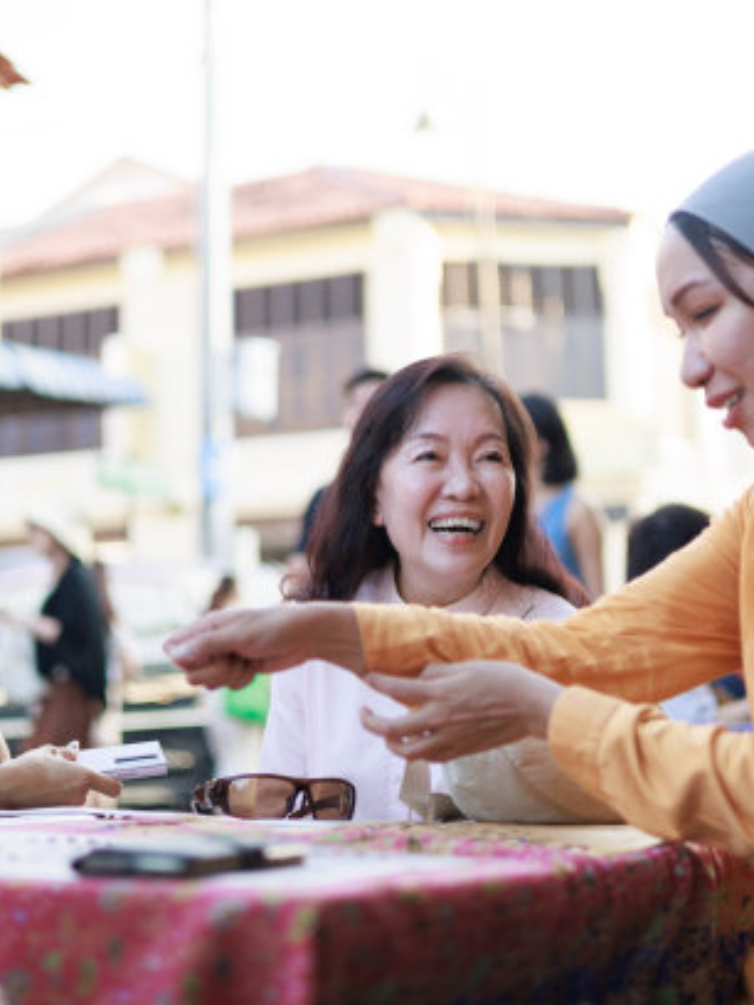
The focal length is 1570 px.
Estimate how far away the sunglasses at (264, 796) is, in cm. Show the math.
Opposite edges: (193, 795), (356, 798)
Physical size across the line of sight ≈ 26.9 cm
Size in pixels = √((356 - 193)² + (798 - 795)²) = 163 px
Depth = focal length × physical size / size in pixels = 1570 × 26.9 / 163 = 259.1 cm
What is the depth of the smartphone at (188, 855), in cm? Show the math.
Opposite edges: (70, 865), (305, 852)
Physical size across the line of sight ≈ 21.9 cm
Size in pixels = √((305 - 70)² + (865 - 852)²) = 235 px
Depth = focal length × physical size / size in pixels = 1570 × 21.9 / 235 = 146.3 cm
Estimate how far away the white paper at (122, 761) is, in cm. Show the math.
Opposite edges: (78, 761), (164, 753)
Physical size across the line of sight ≈ 15.1 cm
Size in pixels = √((164 - 78)² + (761 - 753)²) = 86 px
Depth = focal length × physical size / size in pixels = 1570 × 15.1 / 86 = 275.7 cm
